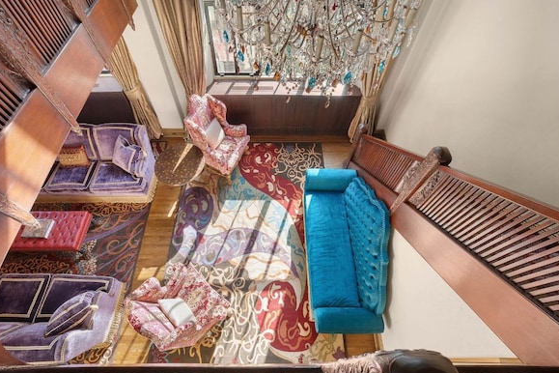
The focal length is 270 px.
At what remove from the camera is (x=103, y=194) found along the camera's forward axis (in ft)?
10.8

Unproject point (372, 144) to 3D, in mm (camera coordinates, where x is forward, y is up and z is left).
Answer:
(2890, 450, -991)

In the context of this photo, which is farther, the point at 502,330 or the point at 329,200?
the point at 329,200

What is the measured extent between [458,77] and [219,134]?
9.08 feet

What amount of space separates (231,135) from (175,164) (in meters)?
0.93

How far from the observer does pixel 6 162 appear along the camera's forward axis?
4.83 feet

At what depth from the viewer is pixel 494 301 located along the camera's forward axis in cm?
135

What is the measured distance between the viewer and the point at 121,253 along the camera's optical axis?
3087mm

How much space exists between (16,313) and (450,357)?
360 centimetres

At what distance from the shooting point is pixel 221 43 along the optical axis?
3.70m

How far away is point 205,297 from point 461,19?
11.6ft

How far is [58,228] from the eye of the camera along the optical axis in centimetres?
289

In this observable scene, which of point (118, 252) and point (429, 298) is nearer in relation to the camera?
point (429, 298)

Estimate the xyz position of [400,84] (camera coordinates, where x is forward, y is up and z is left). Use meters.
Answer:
(3.52, 1.32, -1.56)

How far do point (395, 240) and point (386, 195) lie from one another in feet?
1.32

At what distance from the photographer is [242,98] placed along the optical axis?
12.4 feet

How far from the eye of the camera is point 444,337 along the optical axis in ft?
5.92

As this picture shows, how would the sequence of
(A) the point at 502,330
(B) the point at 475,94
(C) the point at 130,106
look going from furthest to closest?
(C) the point at 130,106 → (B) the point at 475,94 → (A) the point at 502,330

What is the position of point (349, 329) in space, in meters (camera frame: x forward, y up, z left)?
(2.28, -1.24, -0.59)

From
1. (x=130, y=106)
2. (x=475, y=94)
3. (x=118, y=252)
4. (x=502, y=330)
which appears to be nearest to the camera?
(x=502, y=330)

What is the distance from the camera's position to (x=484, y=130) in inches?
88.2

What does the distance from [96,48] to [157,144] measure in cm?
193

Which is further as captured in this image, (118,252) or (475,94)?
(118,252)
